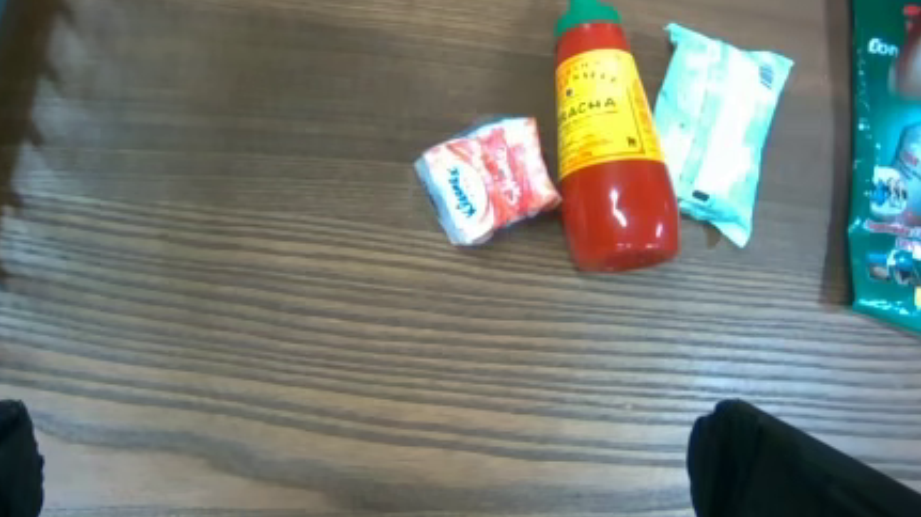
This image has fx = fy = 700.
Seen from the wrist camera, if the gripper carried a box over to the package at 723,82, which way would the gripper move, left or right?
right

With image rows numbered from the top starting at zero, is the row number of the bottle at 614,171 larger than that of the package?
yes

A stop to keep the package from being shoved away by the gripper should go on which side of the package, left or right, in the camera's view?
right

